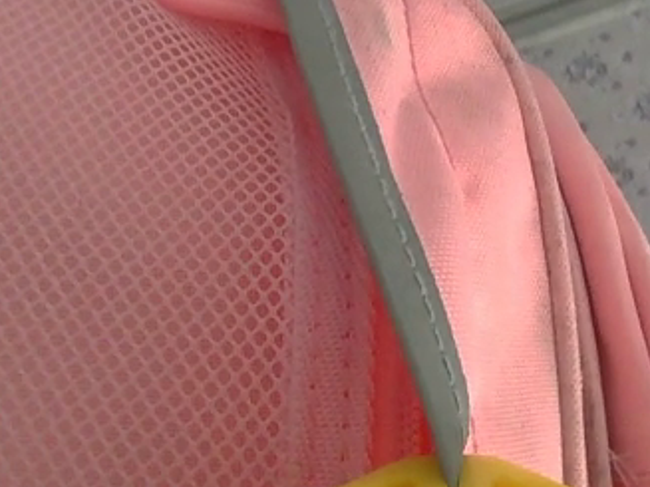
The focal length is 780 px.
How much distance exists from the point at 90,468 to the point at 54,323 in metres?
0.022

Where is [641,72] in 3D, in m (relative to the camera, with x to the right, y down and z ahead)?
(0.329, -0.178, 0.771)

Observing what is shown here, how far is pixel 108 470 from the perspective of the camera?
119 millimetres

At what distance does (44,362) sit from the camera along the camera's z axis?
12.2 centimetres

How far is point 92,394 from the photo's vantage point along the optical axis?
0.122 metres

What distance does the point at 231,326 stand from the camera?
0.126 metres

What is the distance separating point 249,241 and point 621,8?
0.758 metres

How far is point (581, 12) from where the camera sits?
0.789 metres

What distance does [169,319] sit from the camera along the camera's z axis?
0.126 m

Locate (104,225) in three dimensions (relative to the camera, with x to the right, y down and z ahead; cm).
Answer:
(-3.4, -0.3, 12.7)

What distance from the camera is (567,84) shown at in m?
0.819

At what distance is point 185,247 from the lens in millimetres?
127

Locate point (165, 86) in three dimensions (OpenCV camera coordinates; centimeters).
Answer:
(-2.5, -2.6, 13.1)

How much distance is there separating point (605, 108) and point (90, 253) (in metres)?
0.764

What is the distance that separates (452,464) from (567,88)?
800 mm

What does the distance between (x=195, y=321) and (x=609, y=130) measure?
29.79 inches

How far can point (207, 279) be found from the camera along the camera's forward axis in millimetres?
127

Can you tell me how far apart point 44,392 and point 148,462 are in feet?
0.059
